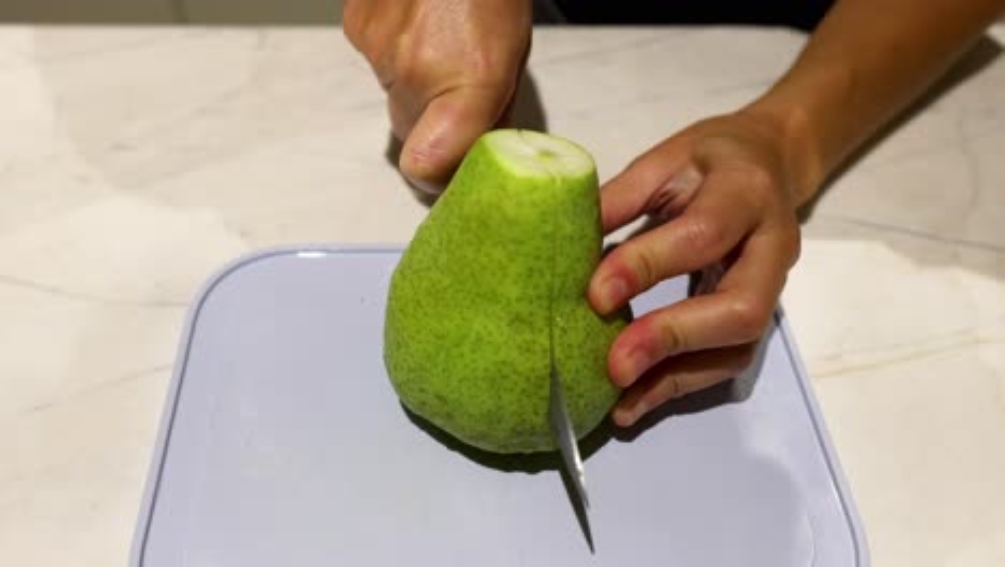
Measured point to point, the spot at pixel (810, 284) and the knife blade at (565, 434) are 19.5 centimetres apart.
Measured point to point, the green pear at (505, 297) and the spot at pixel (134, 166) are 26.1 centimetres apart.
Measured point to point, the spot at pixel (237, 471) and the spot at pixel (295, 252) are 12.0 centimetres apart.
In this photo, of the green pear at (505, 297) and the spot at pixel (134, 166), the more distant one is the spot at pixel (134, 166).
